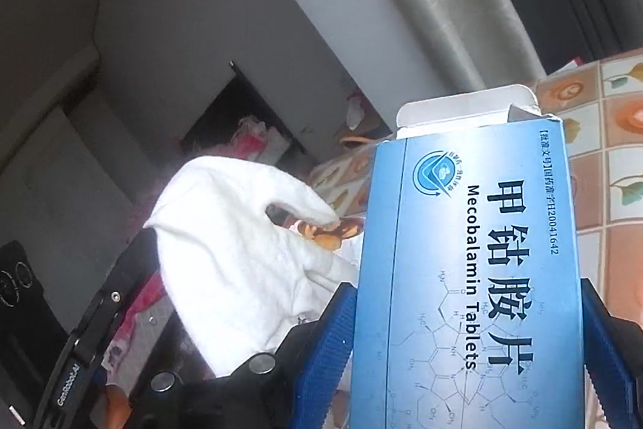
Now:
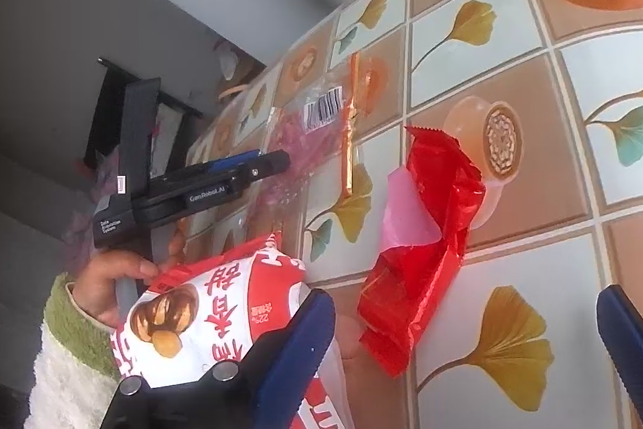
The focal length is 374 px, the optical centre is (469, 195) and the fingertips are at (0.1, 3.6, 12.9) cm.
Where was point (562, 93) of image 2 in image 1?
[602, 172]
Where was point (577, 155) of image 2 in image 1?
[602, 200]
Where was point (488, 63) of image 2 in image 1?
[569, 153]
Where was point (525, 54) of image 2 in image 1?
[589, 151]
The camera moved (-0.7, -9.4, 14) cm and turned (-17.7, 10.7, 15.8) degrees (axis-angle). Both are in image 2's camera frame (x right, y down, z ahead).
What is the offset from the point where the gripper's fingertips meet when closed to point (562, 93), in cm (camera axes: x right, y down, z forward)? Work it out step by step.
Same point in image 1: (602, 172)
Lens distortion: small
With the camera's turn undone = (602, 172) rotated by (17.7, -10.7, -15.8) degrees = (507, 27)
Shift in y = 27 - 93 = -66 px
Pixels from centre = 27 - 195 = -168 px
Depth = (focal length * move down - pixels from centre * move ahead) / shift = (374 * (-9.4) - (-168) * 14) / (-66) = (-3515.6 - (-2352)) / (-66) = -1163.6 / (-66) = 17.6 cm
Right of the camera ~ 4.6 cm
Down from the camera ~ -5.0 cm
From the fingertips = (right, down, depth) - fingertips = (4.6, -5.0, 17.6) - (0.1, 3.6, 12.9) = (4.5, -8.6, 4.7) cm
Is that point where the fingertips would close? no
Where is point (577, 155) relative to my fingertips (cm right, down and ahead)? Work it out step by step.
Same point in image 1: (602, 200)
Lens distortion: small
With the camera's turn undone = (602, 200) rotated by (17.7, -10.7, -15.8) degrees = (513, 57)
Shift in y = 57 - 155 = -98 px
Pixels from centre = 57 - 195 = -138 px
Depth = (focal length * move down - pixels from centre * move ahead) / shift = (374 * (-9.4) - (-138) * 14) / (-98) = (-3515.6 - (-1932)) / (-98) = -1583.6 / (-98) = 16.2 cm
Right of the camera = (x - centre x) * depth / focal length = (577 - 469) * 16.2 / 374 = 4.7 cm
Down from the camera = (y - centre y) * depth / focal length = (155 - 195) * 16.2 / 374 = -1.7 cm
From the fingertips = (right, down, depth) - fingertips = (4.7, -1.7, 16.2) - (0.1, 3.6, 12.9) = (4.6, -5.3, 3.3) cm
Is that point where the fingertips would close? no
